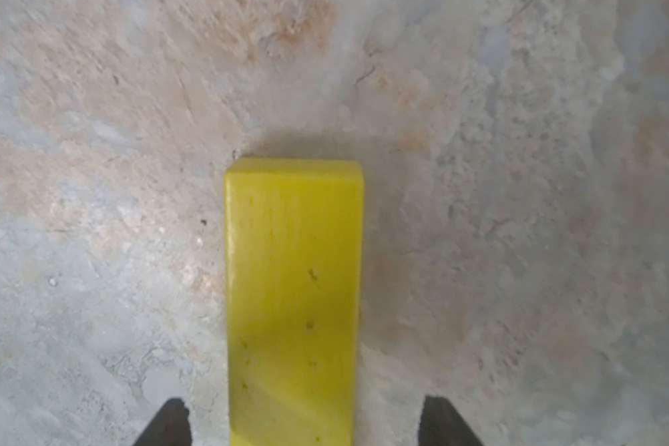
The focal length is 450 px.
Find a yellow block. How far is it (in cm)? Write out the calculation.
Position in the image: (294, 202)
Endpoints: (228, 348), (356, 348)
Span in the image = 356 - 228 = 128 px
Actual span ≈ 2.9 cm
Depth = focal length * actual span / span in the image = 450 * 2.9 / 128 = 10.2 cm
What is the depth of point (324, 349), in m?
0.10
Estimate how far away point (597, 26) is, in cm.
9.6
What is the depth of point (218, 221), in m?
0.11
